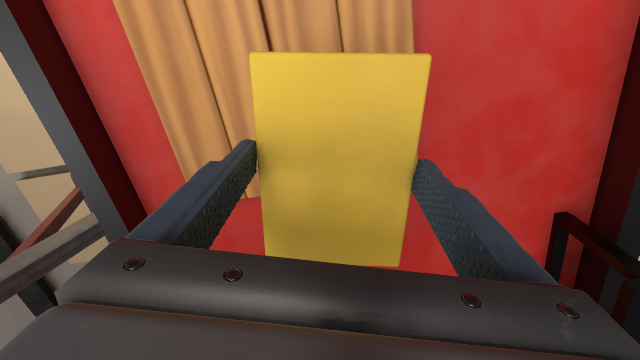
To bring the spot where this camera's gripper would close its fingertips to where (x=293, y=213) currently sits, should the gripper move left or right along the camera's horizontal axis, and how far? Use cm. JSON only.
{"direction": "left", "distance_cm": 3.1}

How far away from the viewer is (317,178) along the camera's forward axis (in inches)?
8.11

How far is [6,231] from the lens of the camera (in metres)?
1.361

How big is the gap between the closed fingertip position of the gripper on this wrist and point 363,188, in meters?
0.026

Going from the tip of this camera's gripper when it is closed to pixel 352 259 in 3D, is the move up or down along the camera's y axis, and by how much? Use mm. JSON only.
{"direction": "down", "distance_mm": 74}

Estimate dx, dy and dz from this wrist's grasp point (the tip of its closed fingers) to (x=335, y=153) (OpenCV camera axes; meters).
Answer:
(-0.001, -0.008, -0.010)

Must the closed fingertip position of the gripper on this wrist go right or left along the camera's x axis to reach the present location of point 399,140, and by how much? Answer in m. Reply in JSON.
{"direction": "right", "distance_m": 0.041}

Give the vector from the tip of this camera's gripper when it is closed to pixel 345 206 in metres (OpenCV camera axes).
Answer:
(0.008, 0.030, 0.007)

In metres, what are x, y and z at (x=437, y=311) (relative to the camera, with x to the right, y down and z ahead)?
(0.027, 0.030, 0.067)

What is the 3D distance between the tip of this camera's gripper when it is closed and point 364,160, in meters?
0.021

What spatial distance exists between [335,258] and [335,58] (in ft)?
0.488

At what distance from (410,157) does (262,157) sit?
0.101 metres

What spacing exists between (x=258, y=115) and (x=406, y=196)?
0.117 meters

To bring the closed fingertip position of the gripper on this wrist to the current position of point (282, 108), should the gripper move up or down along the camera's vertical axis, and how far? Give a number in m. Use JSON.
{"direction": "up", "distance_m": 0.035}

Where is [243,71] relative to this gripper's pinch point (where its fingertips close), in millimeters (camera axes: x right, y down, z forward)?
(-90, -102, 94)

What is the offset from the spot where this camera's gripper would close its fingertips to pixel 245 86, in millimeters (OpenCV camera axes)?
(-90, -88, 101)

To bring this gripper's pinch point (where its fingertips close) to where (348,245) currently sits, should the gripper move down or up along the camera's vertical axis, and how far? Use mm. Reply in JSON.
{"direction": "down", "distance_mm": 62}

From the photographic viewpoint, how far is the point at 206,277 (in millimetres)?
69

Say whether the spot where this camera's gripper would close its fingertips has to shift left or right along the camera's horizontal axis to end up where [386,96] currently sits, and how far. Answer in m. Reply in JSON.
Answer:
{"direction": "right", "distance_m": 0.030}

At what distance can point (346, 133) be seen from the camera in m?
0.192
